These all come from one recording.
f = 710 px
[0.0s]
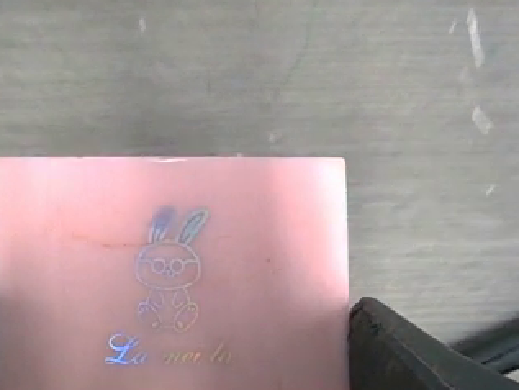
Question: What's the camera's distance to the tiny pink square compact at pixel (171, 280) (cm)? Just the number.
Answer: 13.9

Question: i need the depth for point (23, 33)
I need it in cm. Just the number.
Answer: 21.1

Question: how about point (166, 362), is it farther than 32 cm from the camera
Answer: nope

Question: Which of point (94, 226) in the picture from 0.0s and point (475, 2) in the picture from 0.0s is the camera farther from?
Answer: point (475, 2) in the picture from 0.0s

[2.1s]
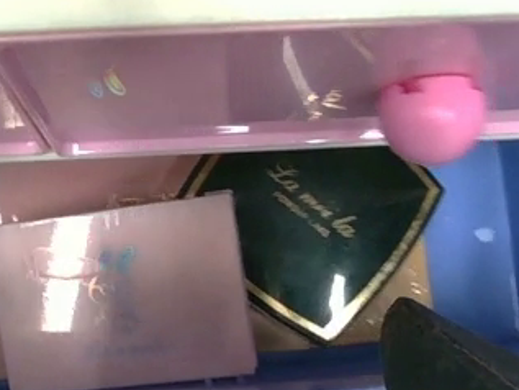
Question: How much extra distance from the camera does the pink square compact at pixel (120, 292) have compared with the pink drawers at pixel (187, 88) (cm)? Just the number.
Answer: 7.3

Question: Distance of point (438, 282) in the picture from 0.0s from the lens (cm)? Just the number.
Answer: 22.2

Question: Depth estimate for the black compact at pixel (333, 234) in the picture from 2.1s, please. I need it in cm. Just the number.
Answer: 21.5

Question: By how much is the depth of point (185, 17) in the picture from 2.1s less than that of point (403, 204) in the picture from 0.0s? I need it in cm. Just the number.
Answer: 13.4

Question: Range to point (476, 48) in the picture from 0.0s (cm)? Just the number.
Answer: 23.5

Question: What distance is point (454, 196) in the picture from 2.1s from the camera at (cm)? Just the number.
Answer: 25.3

